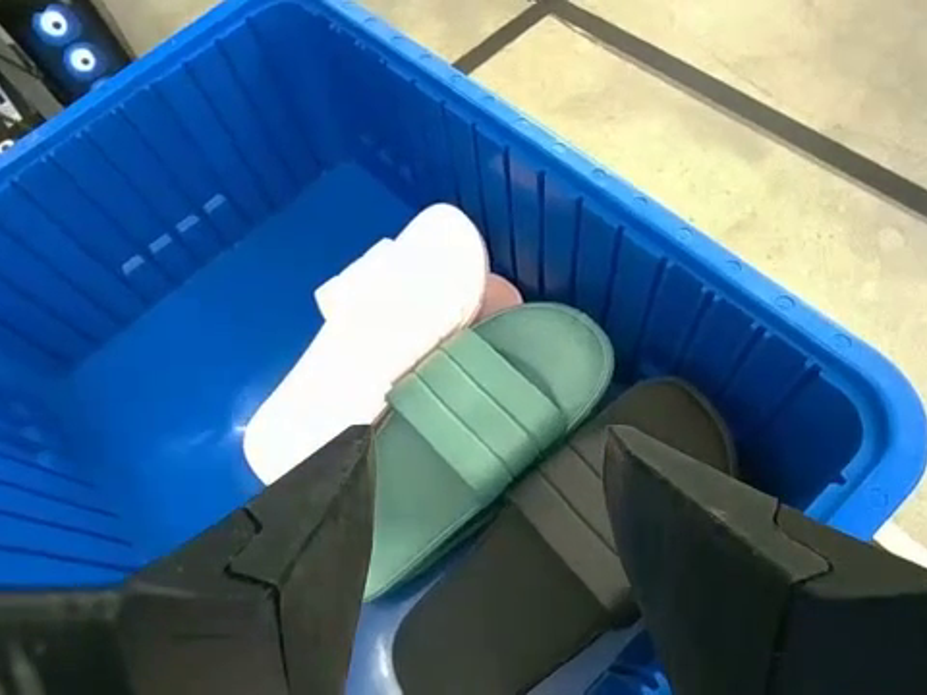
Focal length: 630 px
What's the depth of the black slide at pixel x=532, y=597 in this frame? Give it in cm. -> 36.9 cm
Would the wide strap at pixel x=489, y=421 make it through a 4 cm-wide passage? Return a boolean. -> false
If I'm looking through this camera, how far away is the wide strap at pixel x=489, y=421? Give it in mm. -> 387 mm
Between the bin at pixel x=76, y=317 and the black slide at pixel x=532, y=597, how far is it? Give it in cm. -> 47.7 cm
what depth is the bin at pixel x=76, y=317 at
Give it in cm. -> 57.7 cm
